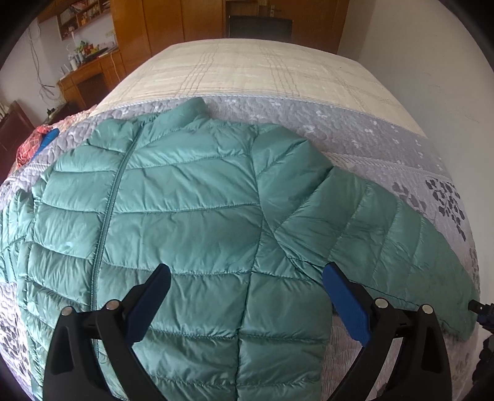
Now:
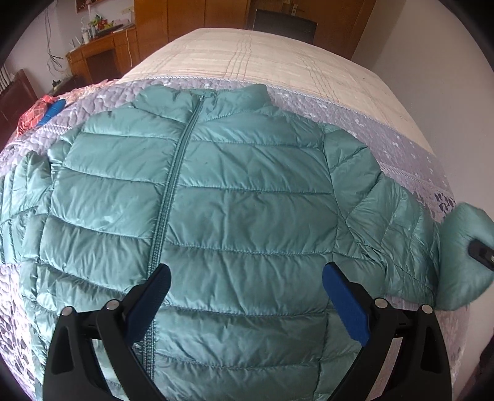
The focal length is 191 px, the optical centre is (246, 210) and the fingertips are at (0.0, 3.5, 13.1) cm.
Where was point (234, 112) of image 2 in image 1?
[163, 134]
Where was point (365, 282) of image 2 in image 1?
[295, 306]
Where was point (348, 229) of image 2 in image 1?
[276, 243]
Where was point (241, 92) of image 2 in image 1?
[174, 111]
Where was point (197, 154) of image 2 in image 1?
[128, 182]
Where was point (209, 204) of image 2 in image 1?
[131, 227]
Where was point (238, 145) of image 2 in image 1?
[161, 168]
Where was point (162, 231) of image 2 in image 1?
[100, 253]
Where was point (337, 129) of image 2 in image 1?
[275, 128]
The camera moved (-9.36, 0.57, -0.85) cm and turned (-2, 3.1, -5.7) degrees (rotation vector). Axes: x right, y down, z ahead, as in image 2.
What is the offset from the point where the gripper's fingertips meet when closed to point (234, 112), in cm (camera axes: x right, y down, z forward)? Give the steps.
Match in image 1: (163, 134)
Lens distortion: too large to triangulate
Depth ≈ 21.6 cm
Right of the camera ≈ -1.6 cm
Down from the camera ≈ -12.3 cm
From the fingertips = (right, down, depth) − fingertips = (-1.6, -12.3, 21.6) − (0.0, 3.5, 13.1) = (-1.6, -15.8, 8.5) cm
Would closing now pinch that exact spot? no
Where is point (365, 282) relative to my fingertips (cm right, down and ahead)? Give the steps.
Match in image 1: (295, 306)
Lens distortion: too large to triangulate
Depth ≈ 15.5 cm
Right of the camera ≈ 12.0 cm
Down from the camera ≈ 7.2 cm
From the fingertips = (right, down, depth) − fingertips = (12.0, 7.2, 15.5) − (0.0, 3.5, 13.1) = (12.0, 3.7, 2.4) cm
Would closing now pinch that exact spot? no
